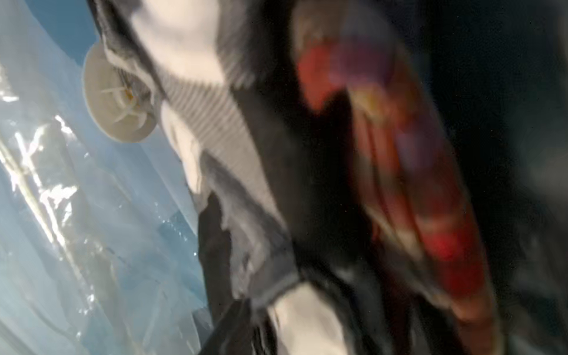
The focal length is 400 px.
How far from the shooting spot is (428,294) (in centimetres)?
7.4

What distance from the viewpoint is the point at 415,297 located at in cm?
7.9

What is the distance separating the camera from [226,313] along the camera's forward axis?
0.094 meters

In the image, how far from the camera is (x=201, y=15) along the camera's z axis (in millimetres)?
58

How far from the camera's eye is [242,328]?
0.305 ft

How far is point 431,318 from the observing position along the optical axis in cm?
7.9
